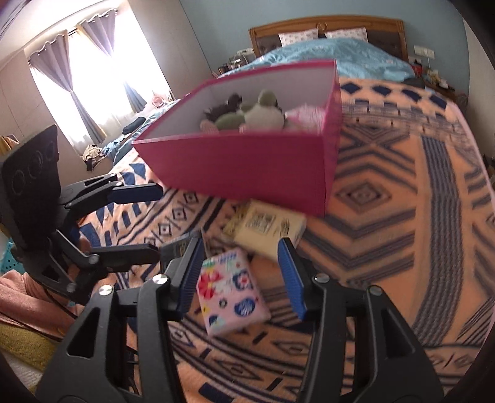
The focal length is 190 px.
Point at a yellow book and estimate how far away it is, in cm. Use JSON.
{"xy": [269, 226], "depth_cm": 18.1}
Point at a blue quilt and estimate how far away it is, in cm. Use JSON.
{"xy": [334, 55], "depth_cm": 100.3}
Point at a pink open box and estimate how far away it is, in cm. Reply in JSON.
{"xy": [247, 167], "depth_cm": 18.3}
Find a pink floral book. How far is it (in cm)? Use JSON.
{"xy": [230, 291], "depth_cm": 14.8}
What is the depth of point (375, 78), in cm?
63.6
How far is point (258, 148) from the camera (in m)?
0.16
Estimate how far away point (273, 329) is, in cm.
13.6
